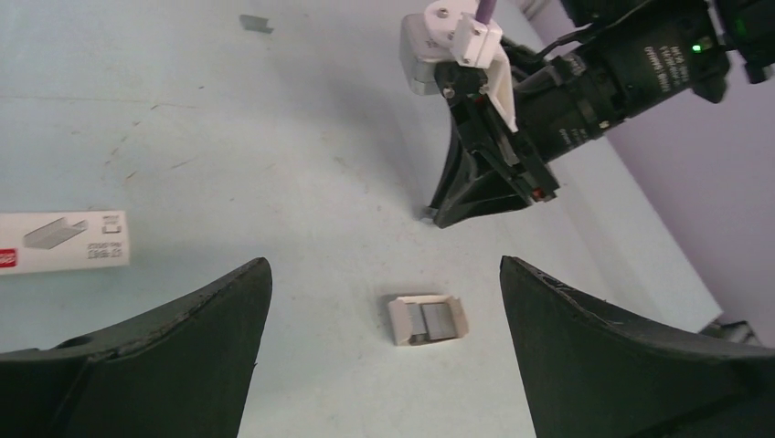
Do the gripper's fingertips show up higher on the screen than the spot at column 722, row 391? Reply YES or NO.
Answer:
YES.
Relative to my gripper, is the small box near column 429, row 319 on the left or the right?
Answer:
Hmm, right.
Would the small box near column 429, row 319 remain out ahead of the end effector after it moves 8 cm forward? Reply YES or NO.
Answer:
NO
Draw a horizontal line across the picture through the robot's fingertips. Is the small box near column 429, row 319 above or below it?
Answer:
In the picture, the small box near column 429, row 319 is below the robot's fingertips.
